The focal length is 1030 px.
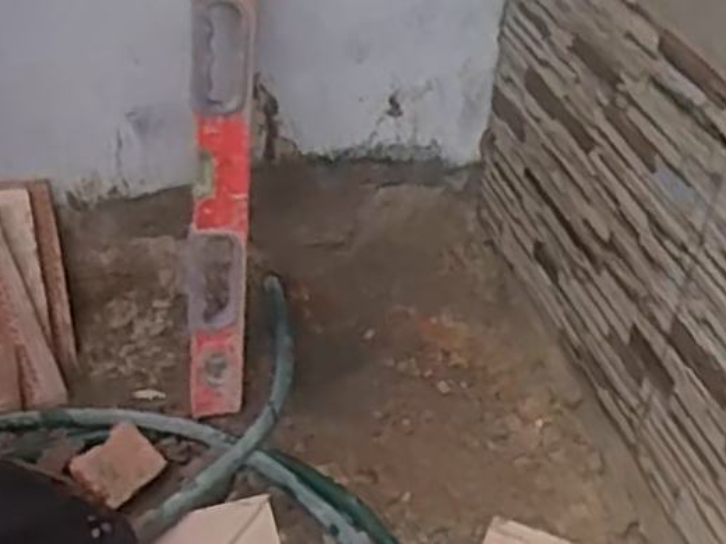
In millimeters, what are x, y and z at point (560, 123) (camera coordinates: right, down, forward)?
(196, -147, 1021)

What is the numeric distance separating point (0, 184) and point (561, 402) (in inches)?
25.02

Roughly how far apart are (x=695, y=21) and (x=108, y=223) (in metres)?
0.65

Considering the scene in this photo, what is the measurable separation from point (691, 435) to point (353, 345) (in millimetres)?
445

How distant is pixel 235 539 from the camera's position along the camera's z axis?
2.914ft

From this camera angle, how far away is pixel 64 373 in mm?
1166

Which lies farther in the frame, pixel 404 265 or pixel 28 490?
pixel 404 265

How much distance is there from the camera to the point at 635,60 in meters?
0.86

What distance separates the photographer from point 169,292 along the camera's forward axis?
122.9cm

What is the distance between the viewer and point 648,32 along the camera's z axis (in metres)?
0.84

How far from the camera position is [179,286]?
1.23 meters

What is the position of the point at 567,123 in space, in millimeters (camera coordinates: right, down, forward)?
(199, -145, 1004)

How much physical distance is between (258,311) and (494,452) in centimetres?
34.3

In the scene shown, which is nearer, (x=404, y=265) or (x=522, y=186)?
(x=522, y=186)

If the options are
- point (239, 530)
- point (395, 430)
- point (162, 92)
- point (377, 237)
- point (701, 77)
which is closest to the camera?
point (701, 77)

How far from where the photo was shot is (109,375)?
1.18 meters

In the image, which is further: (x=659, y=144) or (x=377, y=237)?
(x=377, y=237)

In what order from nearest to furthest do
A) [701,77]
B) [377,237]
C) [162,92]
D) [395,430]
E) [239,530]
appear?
1. [701,77]
2. [239,530]
3. [162,92]
4. [395,430]
5. [377,237]

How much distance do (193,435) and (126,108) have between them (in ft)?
1.18

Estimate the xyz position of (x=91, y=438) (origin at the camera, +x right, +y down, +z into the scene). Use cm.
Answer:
(-29.3, 18.0, 111.1)

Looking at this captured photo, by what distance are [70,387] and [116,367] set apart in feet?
0.18

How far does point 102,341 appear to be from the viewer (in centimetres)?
118.9

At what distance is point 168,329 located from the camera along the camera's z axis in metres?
1.19
